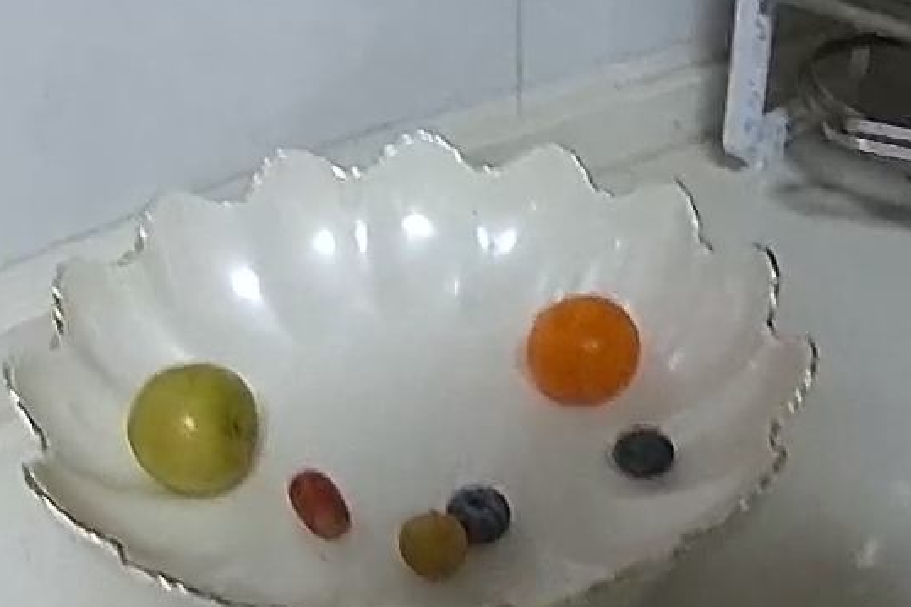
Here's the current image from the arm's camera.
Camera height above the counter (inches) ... 10.8
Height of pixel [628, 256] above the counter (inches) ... 1.8
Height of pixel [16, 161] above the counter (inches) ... 4.3
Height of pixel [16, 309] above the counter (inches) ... 1.8
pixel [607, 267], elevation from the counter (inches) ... 1.5
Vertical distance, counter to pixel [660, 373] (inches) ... 0.9
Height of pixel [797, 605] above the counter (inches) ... 0.0
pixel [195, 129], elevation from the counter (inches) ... 3.7
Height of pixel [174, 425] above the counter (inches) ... 1.8
